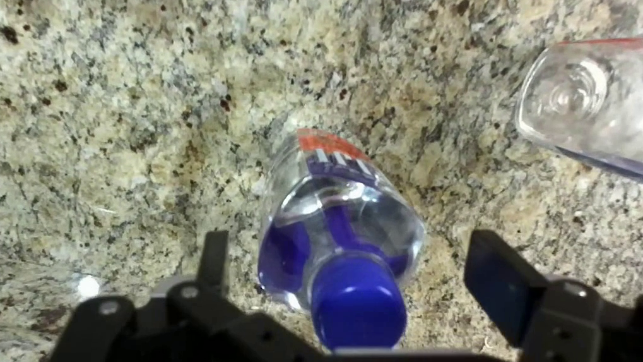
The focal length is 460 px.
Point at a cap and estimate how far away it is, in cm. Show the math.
Position in the image: (356, 304)
Opposite edges: (311, 303), (402, 300)
Size in the image = sqrt((402 - 311)**2 + (303 - 300)**2) = 91 px
True size ~ 2.8 cm
Distance from the camera = focal length * true size / size in the image = 460 * 2.8 / 91 = 14.2 cm
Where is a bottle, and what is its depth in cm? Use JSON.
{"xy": [342, 233], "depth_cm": 16.0}
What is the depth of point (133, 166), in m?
0.32
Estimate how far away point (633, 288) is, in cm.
33.7
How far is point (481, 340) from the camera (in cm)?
35.4
